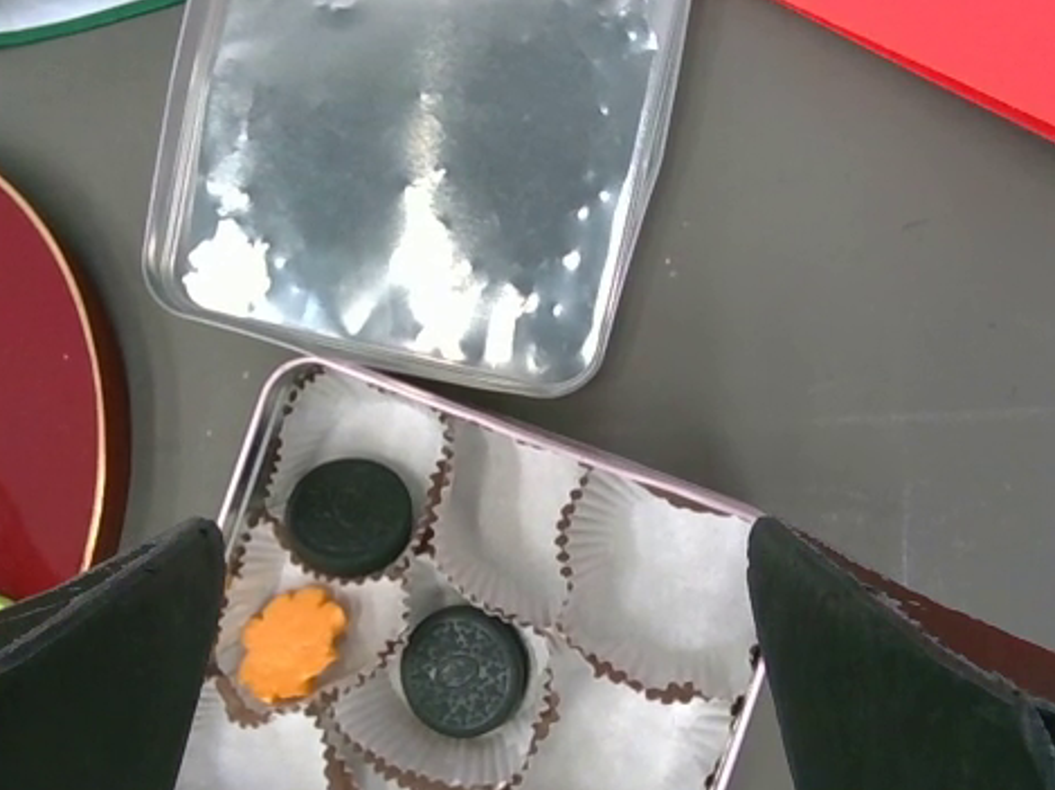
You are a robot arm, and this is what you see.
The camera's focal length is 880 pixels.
What does the orange flower measure across, in millimeters? Digits only.
=> 45
What's the 3D distance the tin at column 655, row 590 to the orange flower at column 293, row 640, in millimeters? Digits only.
=> 132
